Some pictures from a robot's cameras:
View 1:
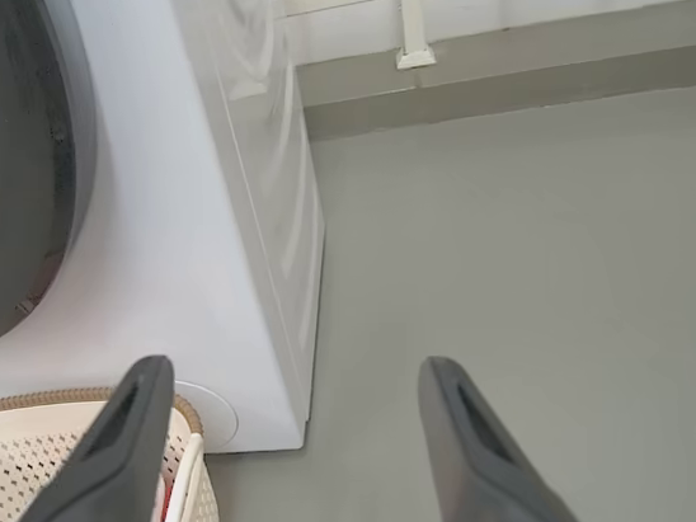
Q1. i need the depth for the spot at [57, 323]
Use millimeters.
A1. 520 mm.

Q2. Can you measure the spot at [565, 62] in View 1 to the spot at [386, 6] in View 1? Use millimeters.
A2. 393 mm.

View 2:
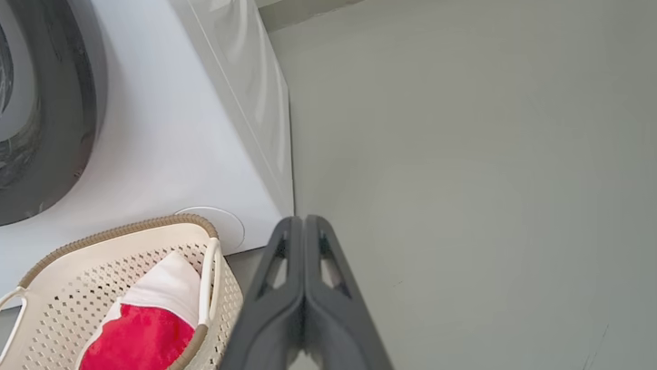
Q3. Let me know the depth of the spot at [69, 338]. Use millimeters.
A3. 595 mm.

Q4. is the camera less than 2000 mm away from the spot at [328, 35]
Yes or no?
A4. Yes.

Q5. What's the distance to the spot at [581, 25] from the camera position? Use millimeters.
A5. 878 mm.

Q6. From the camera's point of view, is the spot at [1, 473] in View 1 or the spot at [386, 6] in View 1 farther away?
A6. The spot at [386, 6] in View 1.

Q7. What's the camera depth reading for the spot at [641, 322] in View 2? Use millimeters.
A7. 475 mm.

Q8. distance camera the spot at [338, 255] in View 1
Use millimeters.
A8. 945 mm.

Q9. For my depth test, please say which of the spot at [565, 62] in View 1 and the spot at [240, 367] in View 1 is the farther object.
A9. The spot at [565, 62] in View 1.

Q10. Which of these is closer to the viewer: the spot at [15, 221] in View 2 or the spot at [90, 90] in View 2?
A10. The spot at [90, 90] in View 2.

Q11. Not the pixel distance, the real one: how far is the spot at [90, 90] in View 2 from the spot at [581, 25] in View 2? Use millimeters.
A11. 867 mm.

